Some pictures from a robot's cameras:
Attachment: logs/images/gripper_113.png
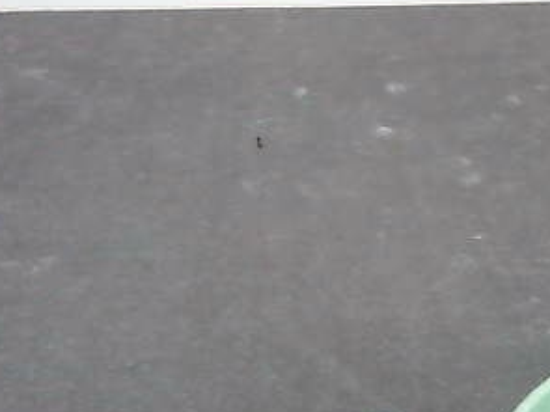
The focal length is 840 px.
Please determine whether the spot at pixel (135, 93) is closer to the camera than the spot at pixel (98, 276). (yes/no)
no

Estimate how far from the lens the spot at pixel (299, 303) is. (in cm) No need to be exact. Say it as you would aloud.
thirty-seven centimetres

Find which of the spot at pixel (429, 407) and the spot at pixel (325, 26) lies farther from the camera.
the spot at pixel (325, 26)

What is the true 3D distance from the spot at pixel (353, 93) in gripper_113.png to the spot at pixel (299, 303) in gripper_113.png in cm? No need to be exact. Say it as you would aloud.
twenty-five centimetres

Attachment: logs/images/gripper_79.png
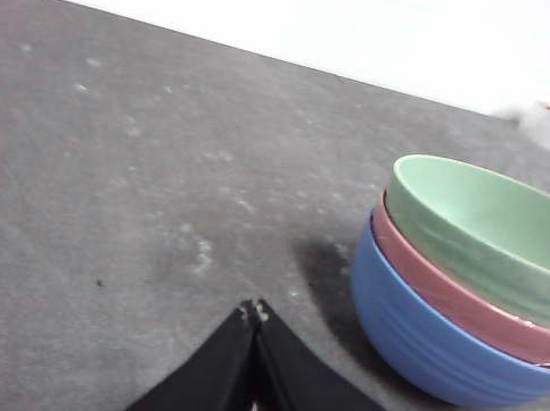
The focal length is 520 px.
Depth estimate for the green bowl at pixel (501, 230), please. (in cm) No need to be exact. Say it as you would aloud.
thirty-seven centimetres

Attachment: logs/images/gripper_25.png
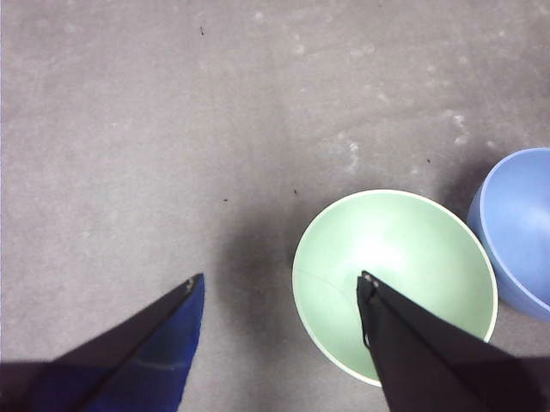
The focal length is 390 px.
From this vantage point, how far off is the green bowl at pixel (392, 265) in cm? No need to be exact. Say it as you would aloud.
thirty-seven centimetres

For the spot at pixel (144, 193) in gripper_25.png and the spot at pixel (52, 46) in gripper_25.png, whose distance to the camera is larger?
the spot at pixel (52, 46) in gripper_25.png

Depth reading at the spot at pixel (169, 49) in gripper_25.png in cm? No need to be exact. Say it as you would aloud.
fifty-one centimetres

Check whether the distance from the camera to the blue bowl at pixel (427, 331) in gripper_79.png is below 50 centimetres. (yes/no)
yes

